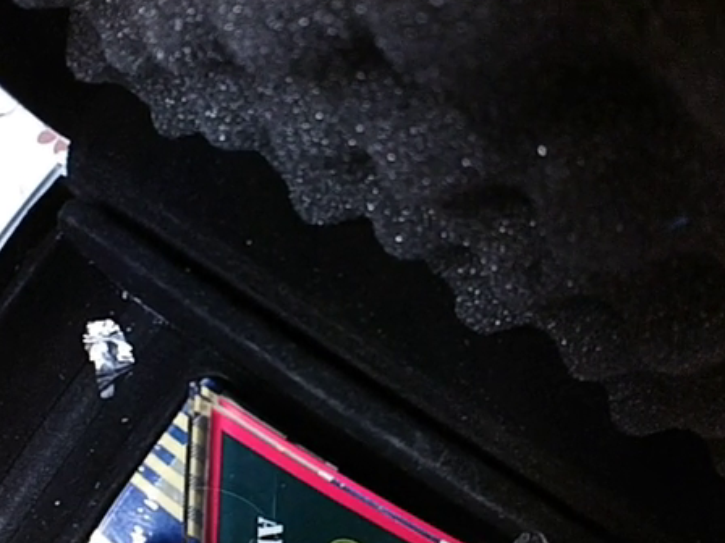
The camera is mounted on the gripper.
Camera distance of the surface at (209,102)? approx. 0.082 m
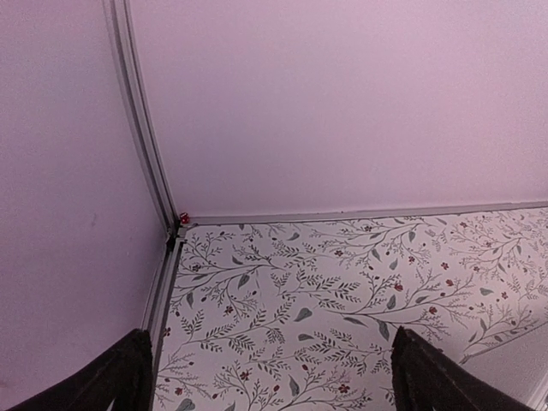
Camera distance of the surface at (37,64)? approx. 0.216 m
